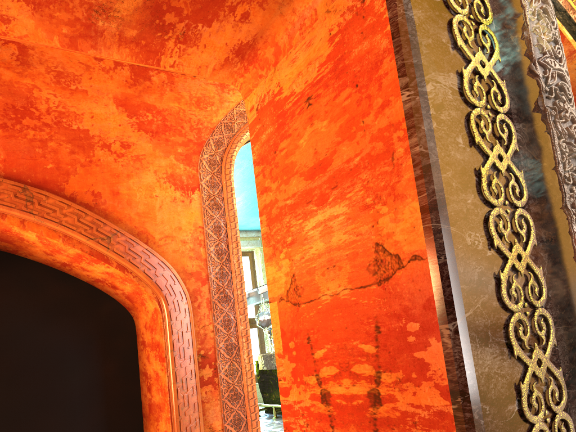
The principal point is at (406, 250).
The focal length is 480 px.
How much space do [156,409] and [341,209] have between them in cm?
318

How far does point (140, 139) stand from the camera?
13.0ft

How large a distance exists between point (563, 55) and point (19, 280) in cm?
437

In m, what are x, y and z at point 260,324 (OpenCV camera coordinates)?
(-2.73, 1.44, 9.23)

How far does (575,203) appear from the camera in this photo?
5.61 feet

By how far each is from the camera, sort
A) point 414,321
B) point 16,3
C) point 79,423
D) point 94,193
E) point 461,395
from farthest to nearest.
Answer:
point 79,423, point 94,193, point 16,3, point 414,321, point 461,395

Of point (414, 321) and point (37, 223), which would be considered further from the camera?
point (37, 223)

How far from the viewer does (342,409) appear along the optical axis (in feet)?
5.73

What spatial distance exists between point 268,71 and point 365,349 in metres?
1.31

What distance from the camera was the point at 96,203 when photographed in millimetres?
3662

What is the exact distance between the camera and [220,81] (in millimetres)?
2258

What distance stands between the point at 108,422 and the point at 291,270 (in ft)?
10.6

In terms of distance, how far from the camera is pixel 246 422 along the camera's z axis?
4025 millimetres

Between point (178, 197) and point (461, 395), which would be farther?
point (178, 197)

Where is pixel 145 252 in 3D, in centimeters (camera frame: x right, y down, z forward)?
(-203, 2, 378)

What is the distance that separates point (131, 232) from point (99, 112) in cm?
99

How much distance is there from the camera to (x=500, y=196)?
1.60m

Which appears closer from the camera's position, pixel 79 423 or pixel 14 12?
pixel 14 12

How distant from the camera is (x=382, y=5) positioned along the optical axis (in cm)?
153

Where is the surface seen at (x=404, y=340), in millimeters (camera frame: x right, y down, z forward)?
(9, 279, 1482)

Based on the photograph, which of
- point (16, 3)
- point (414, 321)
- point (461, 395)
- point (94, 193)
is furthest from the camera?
point (94, 193)

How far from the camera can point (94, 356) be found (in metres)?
4.13

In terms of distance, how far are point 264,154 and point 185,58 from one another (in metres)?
0.50
